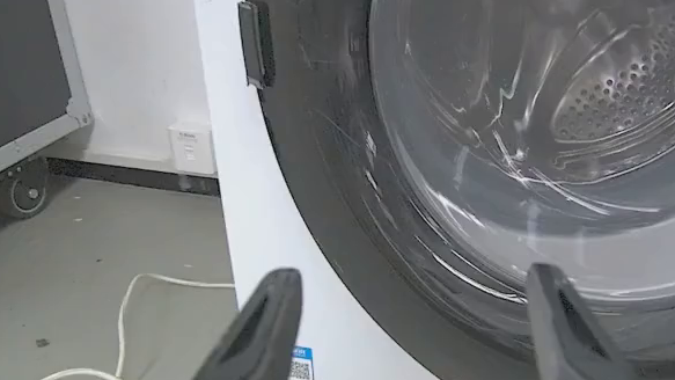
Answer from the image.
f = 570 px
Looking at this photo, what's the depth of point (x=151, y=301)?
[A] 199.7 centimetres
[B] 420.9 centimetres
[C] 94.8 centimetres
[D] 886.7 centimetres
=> C
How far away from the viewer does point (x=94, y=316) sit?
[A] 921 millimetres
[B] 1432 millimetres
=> A
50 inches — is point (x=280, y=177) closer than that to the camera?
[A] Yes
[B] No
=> A
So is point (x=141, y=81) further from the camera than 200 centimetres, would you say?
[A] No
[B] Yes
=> A
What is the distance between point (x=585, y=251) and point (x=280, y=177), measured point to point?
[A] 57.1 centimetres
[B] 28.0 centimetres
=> B
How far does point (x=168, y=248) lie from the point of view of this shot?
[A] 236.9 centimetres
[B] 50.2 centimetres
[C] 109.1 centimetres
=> C
